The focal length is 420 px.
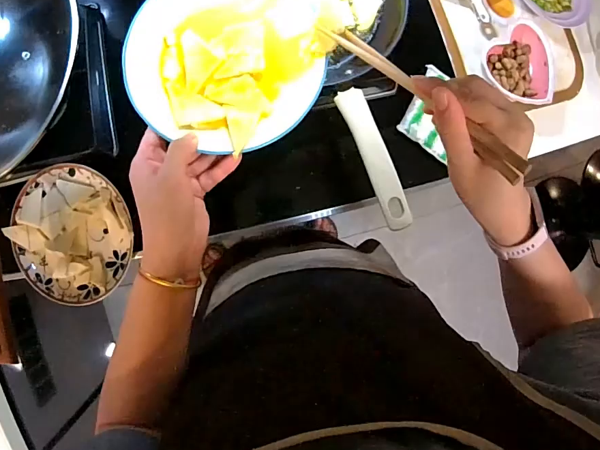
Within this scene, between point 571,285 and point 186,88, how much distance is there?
415 mm

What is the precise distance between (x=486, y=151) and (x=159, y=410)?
1.113 feet

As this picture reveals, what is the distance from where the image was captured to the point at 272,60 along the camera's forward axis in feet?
1.26

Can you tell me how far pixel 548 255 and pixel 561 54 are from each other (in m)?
0.46

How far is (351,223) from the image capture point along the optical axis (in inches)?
53.00

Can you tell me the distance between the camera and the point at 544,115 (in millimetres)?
614

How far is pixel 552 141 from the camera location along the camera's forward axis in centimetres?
62.9

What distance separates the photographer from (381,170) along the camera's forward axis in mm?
460

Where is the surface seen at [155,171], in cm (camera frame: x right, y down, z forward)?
(-12.1, -4.3, 33.8)

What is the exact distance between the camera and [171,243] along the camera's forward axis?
0.33 m

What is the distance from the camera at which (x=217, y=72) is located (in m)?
0.38

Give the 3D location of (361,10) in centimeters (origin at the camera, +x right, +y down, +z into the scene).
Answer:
(8.6, -28.2, 50.3)

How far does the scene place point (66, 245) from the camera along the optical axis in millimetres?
537

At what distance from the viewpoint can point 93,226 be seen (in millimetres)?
544

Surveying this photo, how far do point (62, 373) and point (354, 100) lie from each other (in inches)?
35.15

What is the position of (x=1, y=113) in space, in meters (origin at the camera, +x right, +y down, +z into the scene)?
(-0.425, -0.142, 0.472)
